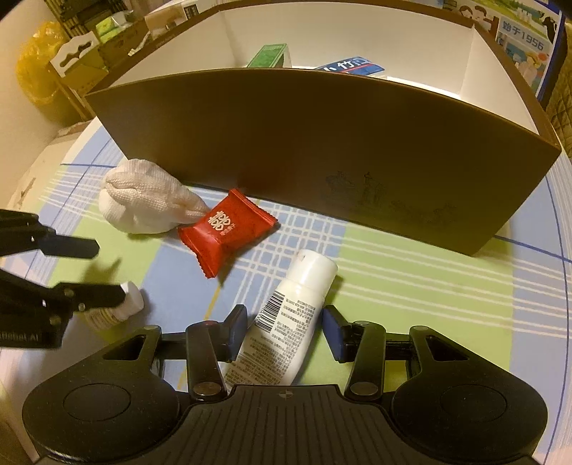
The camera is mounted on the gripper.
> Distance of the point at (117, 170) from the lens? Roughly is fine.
19 centimetres
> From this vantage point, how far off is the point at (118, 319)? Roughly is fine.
17 centimetres
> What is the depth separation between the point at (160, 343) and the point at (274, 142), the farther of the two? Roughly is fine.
7 centimetres
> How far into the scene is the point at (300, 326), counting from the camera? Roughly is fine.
13 centimetres
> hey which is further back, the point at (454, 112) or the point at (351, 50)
the point at (351, 50)
